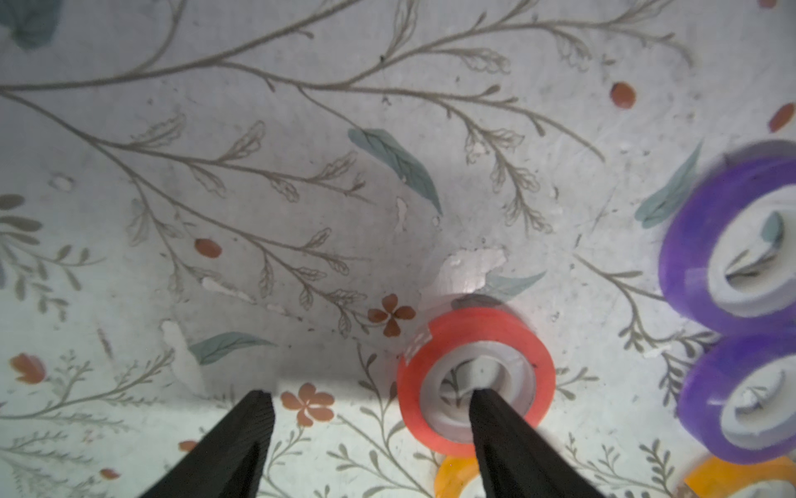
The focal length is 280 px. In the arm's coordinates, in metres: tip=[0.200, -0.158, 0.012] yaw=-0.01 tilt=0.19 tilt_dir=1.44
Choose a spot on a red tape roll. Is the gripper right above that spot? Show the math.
Red tape roll: pixel (474, 327)
Going straight down, the gripper lands at: (378, 389)
Offset right in the picture ≈ 0.031 m
Offset up in the picture ≈ 0.025 m
Picture right, in the arm's axes = (cos(yaw), sin(yaw)) = (cos(-0.01), sin(-0.01)) = (1.000, -0.010)
Picture up, in the arm's axes = (-sin(yaw), cos(yaw)) = (0.010, 1.000)
Move = offset right · picture right + offset up · picture up = 0.031 · (1.000, -0.010) + 0.025 · (0.010, 1.000) = (0.031, 0.025) m
Goal = tip + move = (0.200, -0.158) + (0.031, 0.025) = (0.231, -0.133) m
Distance to move = √(0.031² + 0.025²) = 0.040 m
Lined up (within 0.02 m)? 0.040 ≥ 0.02, so no
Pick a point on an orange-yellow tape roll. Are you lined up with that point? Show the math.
Orange-yellow tape roll: pixel (457, 472)
Going straight down, the gripper lands at: (378, 389)
Offset right in the picture ≈ 0.031 m
Offset up in the picture ≈ -0.039 m
Picture right, in the arm's axes = (cos(yaw), sin(yaw)) = (cos(-0.01), sin(-0.01)) = (1.000, -0.010)
Picture up, in the arm's axes = (-sin(yaw), cos(yaw)) = (0.010, 1.000)
Move = offset right · picture right + offset up · picture up = 0.031 · (1.000, -0.010) + (-0.039) · (0.010, 1.000) = (0.031, -0.039) m
Goal = tip + move = (0.200, -0.158) + (0.031, -0.039) = (0.231, -0.197) m
Distance to move = √(0.031² + (-0.039)²) = 0.050 m
Lined up (within 0.02 m)? 0.050 ≥ 0.02, so no
